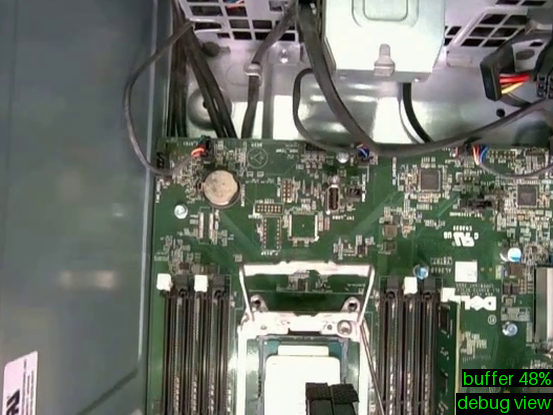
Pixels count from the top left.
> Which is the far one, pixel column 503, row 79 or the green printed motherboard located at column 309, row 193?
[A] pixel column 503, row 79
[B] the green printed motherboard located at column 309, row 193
[B] the green printed motherboard located at column 309, row 193
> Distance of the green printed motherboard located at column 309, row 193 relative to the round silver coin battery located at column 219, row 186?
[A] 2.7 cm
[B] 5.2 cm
[B] 5.2 cm
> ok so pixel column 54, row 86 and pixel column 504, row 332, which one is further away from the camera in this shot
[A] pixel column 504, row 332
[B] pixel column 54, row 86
[A] pixel column 504, row 332
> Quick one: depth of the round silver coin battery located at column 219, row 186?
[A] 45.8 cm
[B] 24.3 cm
[B] 24.3 cm
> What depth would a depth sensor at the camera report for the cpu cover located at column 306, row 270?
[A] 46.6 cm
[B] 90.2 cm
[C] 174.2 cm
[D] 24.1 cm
[D] 24.1 cm
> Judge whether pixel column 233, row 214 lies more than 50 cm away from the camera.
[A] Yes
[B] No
[B] No
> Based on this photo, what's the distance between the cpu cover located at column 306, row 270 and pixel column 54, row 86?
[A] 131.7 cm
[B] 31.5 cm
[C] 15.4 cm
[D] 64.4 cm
[C] 15.4 cm
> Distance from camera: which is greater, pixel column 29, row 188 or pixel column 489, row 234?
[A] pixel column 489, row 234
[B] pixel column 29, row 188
[A] pixel column 489, row 234
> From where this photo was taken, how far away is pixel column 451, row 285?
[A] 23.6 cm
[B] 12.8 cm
[A] 23.6 cm
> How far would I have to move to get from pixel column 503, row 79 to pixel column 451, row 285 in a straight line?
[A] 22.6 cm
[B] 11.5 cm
[B] 11.5 cm
